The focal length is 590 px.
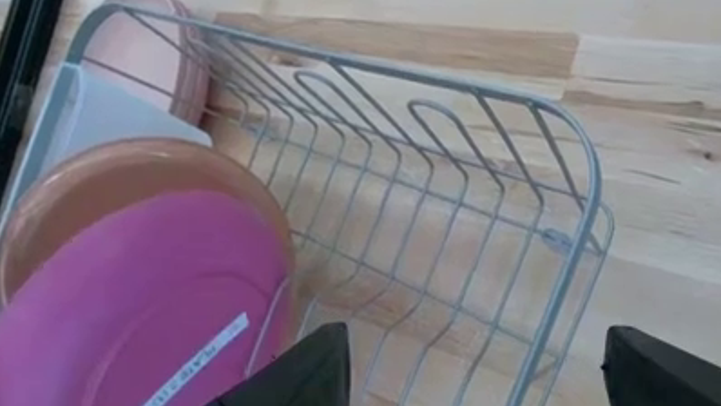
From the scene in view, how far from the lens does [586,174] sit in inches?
13.55

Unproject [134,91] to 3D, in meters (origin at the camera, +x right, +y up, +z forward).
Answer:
(-0.222, 0.109, 0.624)

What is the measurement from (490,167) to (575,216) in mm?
67

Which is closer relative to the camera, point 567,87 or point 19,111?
point 567,87

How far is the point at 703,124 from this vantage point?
1.023 ft

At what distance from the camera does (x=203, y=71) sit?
564 millimetres

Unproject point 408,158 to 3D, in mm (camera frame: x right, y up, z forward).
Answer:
(36, 31, 424)

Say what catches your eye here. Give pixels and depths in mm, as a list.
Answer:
- translucent white tray (69, 115): 385 mm

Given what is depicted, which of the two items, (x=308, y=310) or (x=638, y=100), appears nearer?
(x=638, y=100)

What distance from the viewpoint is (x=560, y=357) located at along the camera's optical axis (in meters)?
0.327

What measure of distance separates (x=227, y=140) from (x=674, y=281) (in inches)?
15.13

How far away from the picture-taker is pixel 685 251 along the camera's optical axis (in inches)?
11.91

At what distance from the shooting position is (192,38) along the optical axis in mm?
567

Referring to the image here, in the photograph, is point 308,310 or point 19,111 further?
point 19,111

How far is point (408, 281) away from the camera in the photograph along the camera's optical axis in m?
0.401

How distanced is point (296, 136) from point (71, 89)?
0.539 feet

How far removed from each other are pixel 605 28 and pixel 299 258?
0.885 feet

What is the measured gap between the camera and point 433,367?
375mm
